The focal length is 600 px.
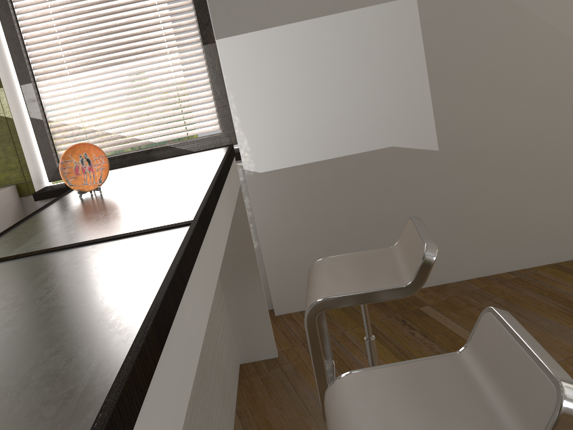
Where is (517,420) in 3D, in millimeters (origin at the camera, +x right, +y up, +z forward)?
(420, -375, 1094)

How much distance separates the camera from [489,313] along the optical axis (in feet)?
4.38

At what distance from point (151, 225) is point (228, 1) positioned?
81.0 inches

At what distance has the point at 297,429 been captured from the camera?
8.13 feet

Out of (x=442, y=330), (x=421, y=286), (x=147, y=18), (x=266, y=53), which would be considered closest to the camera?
(x=421, y=286)

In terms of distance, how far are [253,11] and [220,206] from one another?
1637 mm

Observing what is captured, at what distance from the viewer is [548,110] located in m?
3.40

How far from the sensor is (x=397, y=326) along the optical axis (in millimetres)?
3210

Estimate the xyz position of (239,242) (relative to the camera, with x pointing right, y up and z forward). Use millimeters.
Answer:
(-232, -135, 2974)

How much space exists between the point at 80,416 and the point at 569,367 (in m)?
2.41

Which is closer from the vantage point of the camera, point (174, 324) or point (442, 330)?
point (174, 324)

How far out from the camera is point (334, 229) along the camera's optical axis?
3533 millimetres

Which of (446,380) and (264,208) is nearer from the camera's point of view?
(446,380)

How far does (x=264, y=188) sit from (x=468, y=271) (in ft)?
4.33

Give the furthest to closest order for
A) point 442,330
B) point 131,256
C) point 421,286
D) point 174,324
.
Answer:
point 442,330
point 421,286
point 131,256
point 174,324

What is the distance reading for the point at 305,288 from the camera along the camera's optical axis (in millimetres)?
3617

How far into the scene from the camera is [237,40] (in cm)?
326

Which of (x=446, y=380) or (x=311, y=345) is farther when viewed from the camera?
(x=311, y=345)

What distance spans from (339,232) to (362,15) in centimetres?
121

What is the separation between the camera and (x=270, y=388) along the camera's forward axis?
2839 mm

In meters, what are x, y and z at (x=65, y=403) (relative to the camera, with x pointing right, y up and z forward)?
(-0.26, -0.22, 0.69)

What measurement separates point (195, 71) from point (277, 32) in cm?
61

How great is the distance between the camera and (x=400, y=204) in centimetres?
351
